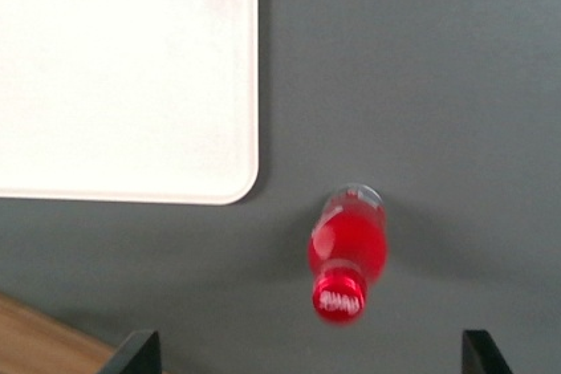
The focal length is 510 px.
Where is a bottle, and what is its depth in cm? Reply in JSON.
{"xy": [348, 244], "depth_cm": 29.2}
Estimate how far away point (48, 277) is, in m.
0.445
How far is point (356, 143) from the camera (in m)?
0.420
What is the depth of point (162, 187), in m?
0.431
